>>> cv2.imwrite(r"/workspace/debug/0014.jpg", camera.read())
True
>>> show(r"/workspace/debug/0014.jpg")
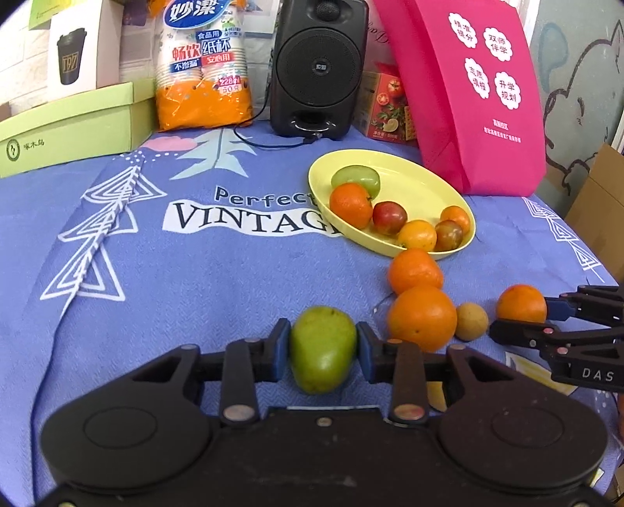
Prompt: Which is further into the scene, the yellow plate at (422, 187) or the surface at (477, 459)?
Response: the yellow plate at (422, 187)

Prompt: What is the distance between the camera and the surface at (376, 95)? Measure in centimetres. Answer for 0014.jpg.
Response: 39.7 centimetres

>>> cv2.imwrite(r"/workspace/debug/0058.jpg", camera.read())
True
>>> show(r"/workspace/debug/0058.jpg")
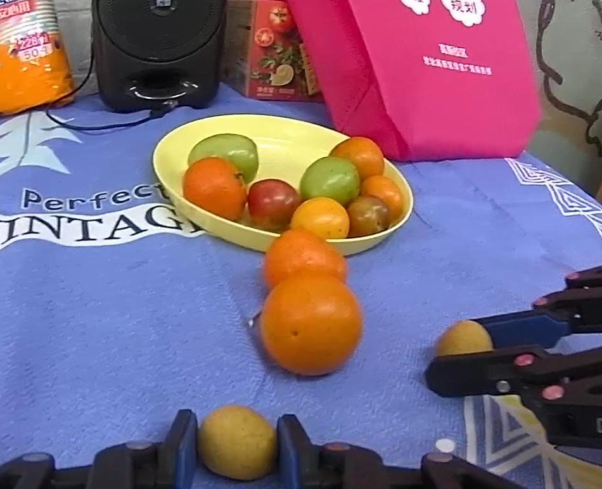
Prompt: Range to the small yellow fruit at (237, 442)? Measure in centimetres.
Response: 13.3 centimetres

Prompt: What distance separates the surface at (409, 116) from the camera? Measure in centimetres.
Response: 40.9 centimetres

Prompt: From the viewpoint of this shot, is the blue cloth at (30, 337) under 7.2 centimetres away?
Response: no

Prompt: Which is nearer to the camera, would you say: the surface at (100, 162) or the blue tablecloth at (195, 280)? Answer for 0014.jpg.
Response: the blue tablecloth at (195, 280)

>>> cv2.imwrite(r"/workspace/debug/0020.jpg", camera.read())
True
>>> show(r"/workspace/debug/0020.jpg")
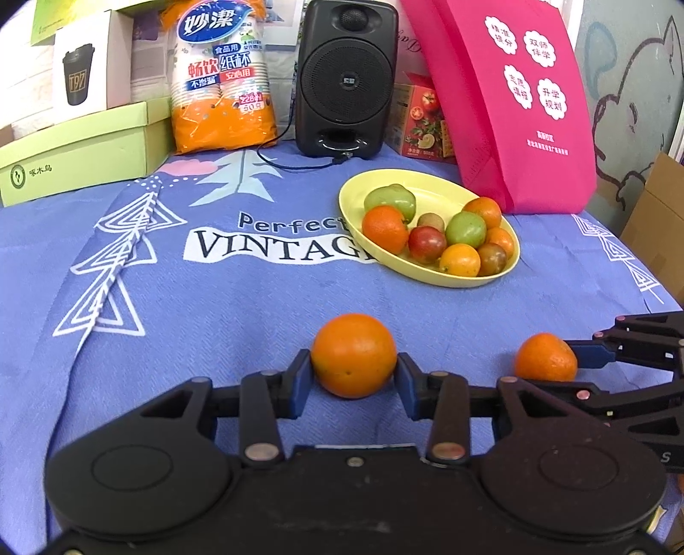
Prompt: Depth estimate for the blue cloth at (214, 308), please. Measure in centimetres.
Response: 18.7 centimetres

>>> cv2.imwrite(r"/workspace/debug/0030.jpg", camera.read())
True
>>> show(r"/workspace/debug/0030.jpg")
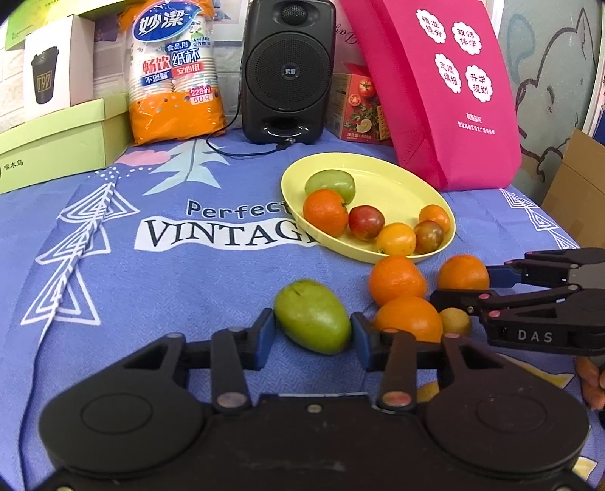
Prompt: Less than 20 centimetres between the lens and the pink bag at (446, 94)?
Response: no

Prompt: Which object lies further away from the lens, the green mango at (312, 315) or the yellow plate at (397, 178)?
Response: the yellow plate

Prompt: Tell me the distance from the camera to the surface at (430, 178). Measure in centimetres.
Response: 34.4 centimetres

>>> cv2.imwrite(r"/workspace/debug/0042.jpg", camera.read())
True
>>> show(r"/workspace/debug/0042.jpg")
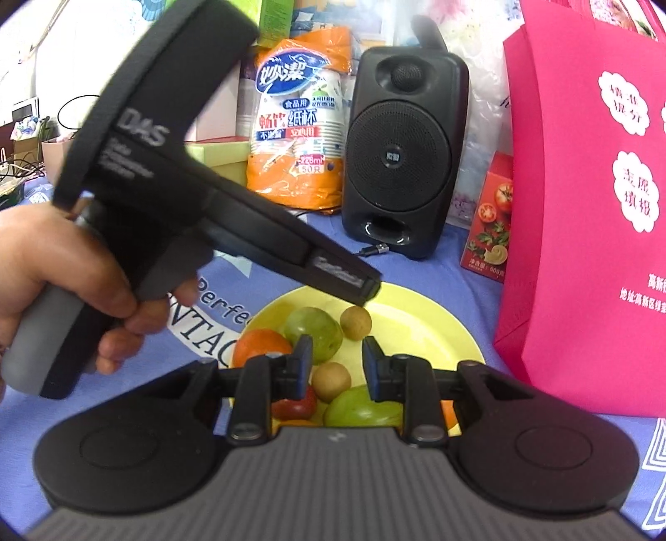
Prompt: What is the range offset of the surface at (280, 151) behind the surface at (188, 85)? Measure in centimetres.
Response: 31.4 centimetres

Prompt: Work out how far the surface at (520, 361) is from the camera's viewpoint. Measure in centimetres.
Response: 17.8 centimetres

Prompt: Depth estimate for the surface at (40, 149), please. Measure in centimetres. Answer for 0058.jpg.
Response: 33.0 centimetres

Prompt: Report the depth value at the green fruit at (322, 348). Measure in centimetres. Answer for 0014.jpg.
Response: 12.4 centimetres

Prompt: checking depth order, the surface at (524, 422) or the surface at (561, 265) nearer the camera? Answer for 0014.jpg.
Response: the surface at (524, 422)

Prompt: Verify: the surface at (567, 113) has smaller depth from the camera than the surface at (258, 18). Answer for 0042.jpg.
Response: yes

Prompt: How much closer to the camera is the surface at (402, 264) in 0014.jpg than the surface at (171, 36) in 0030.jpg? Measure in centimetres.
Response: 8.9 centimetres

